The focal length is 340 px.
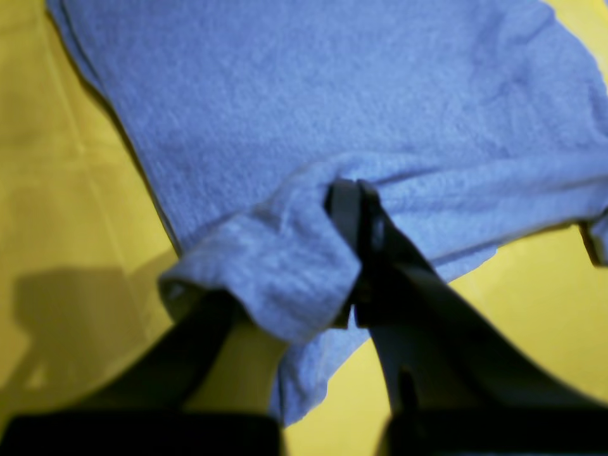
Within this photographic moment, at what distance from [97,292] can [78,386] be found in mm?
45

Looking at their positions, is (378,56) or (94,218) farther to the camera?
(378,56)

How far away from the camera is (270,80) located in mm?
279

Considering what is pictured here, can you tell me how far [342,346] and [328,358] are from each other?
1.2cm

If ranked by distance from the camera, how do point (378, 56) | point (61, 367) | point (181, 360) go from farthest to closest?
1. point (378, 56)
2. point (61, 367)
3. point (181, 360)

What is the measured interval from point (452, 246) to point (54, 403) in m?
0.254

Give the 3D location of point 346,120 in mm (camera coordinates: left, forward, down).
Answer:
(-36, 288, -90)

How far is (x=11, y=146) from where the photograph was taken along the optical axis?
20.6cm

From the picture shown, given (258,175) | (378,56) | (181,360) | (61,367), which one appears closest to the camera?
(181,360)

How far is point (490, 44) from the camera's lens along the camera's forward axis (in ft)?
1.329

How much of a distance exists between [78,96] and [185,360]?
0.231 metres

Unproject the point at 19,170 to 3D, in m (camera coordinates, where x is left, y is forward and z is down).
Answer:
(0.157, 0.203, -0.032)

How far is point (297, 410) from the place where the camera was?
0.604 ft

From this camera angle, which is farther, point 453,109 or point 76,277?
point 453,109

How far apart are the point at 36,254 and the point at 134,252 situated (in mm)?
45

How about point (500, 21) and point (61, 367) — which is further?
point (500, 21)

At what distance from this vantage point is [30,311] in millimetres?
178

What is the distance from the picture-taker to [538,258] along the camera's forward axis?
31.1cm

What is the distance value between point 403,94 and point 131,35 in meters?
0.229

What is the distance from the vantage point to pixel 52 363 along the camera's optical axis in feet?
0.564

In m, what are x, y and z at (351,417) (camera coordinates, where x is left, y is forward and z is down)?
(-0.028, 0.199, 0.112)

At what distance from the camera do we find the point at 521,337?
0.271 metres

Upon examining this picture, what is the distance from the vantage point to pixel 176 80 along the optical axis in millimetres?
250
